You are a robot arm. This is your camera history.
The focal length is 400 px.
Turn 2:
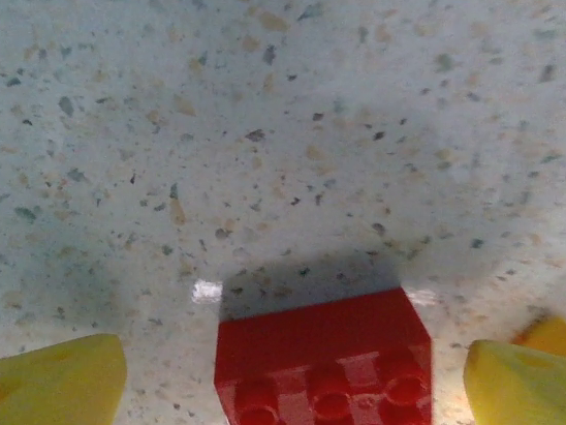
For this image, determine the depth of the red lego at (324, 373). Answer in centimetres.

9 centimetres

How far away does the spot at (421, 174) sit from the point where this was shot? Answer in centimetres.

9 centimetres

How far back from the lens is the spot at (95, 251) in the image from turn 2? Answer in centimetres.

9 centimetres

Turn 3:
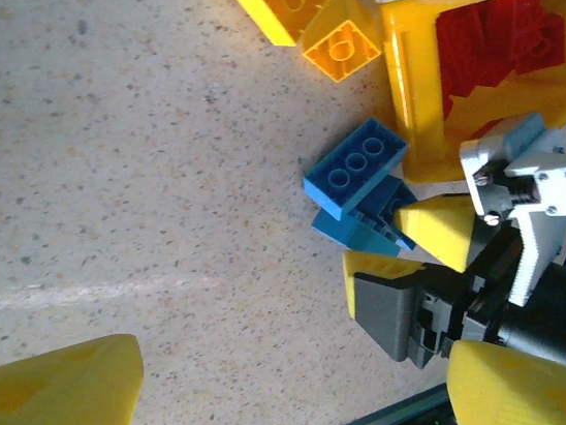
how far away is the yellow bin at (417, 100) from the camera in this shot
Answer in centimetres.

24 centimetres

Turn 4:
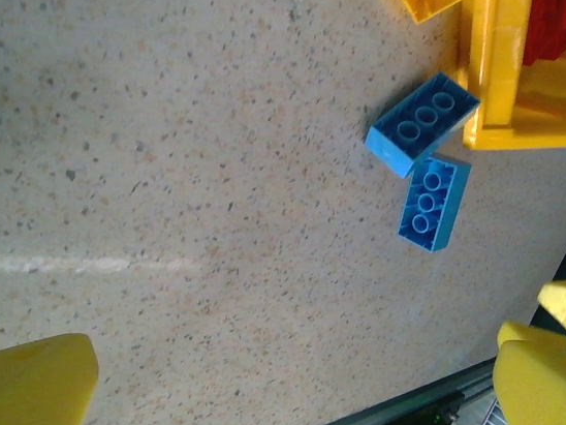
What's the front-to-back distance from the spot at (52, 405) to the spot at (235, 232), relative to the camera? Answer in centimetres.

13 centimetres

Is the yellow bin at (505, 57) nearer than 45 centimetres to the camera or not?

yes

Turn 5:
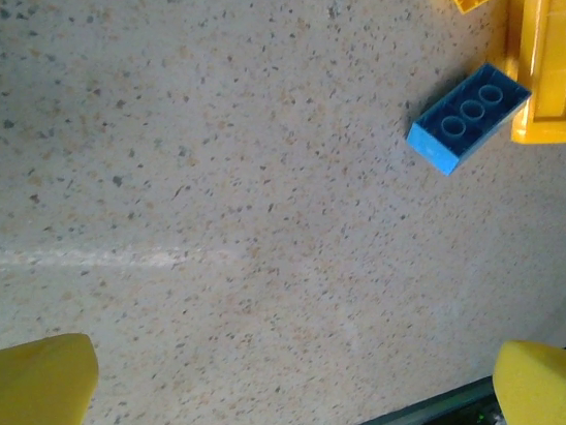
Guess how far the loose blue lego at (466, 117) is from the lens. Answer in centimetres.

22 centimetres

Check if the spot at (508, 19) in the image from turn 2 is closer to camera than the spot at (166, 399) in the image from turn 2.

yes

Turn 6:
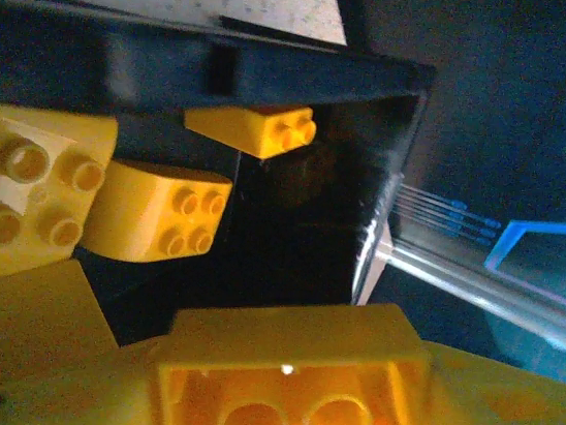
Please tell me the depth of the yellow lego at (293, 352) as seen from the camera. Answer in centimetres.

7 centimetres

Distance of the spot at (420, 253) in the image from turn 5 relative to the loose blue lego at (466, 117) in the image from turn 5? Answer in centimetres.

11 centimetres

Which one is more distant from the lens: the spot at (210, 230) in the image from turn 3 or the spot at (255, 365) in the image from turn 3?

the spot at (255, 365) in the image from turn 3

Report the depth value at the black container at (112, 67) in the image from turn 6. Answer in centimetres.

4 centimetres

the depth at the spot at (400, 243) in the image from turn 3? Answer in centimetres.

30 centimetres

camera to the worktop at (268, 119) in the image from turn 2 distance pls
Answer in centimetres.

8 centimetres

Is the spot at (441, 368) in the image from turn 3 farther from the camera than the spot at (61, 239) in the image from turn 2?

yes

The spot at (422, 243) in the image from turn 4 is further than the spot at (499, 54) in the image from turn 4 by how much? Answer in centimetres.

6 centimetres

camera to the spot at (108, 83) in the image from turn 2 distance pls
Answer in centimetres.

7 centimetres

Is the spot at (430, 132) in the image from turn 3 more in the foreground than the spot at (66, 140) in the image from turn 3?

no

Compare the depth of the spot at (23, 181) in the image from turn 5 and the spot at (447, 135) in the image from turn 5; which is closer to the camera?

the spot at (23, 181) in the image from turn 5

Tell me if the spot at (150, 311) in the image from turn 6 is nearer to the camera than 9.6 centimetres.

no

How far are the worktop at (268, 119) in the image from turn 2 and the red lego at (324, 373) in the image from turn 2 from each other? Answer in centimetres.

5 centimetres

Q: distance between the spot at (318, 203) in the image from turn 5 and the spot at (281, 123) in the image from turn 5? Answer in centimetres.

5 centimetres

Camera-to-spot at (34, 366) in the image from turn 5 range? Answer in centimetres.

7 centimetres

